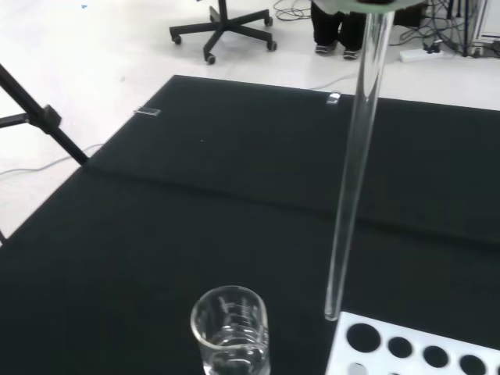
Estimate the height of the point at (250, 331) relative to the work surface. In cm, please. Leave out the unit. 4.0
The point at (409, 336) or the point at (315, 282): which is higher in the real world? point at (409, 336)
